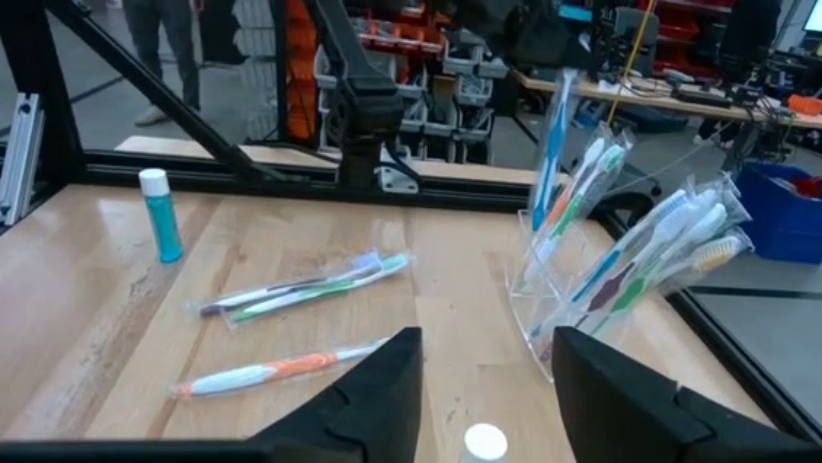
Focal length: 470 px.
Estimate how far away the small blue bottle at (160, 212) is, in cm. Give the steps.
Physical size ≈ 9.4 cm
Edges: (151, 169), (171, 262)
Size in pixels = sqrt((171 - 151)^2 + (262 - 169)^2) = 95 px
Distance from the camera = focal length * physical size / size in pixels = 470 * 9.4 / 95 = 46.5 cm
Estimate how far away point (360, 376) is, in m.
0.08
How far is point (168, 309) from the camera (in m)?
0.42
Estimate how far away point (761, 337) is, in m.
2.03
